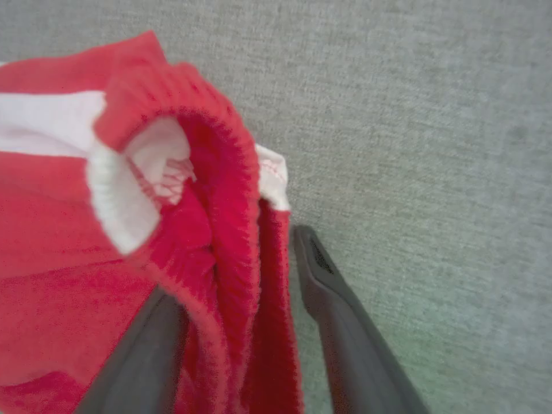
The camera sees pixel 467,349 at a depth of 9.1 centimetres.
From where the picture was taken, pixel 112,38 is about 10.3 centimetres away.
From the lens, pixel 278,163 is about 9.4 centimetres away.
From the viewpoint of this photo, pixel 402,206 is 9.2 centimetres away.
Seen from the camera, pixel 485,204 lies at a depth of 8.9 centimetres.
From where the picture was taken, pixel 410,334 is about 9.3 centimetres away.
